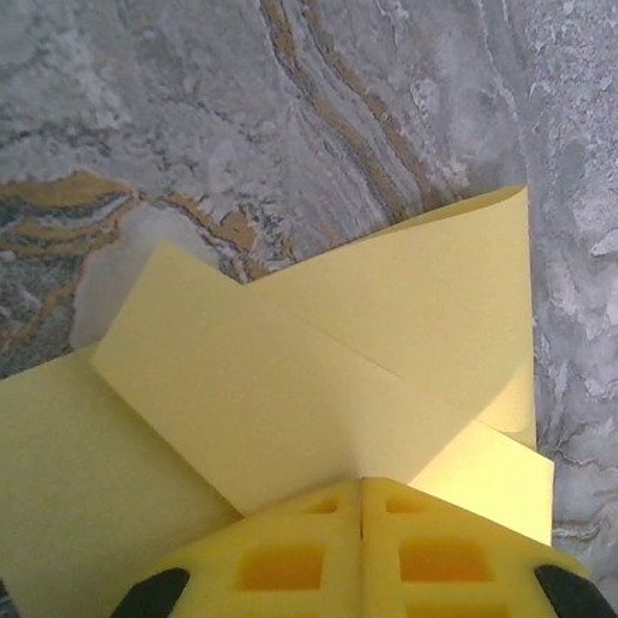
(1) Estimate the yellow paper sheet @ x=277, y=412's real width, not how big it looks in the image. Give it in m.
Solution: The yellow paper sheet @ x=277, y=412 is roughly 0.026 m across.
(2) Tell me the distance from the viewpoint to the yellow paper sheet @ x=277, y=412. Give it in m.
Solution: The yellow paper sheet @ x=277, y=412 has a depth from the camera of 0.078 m.
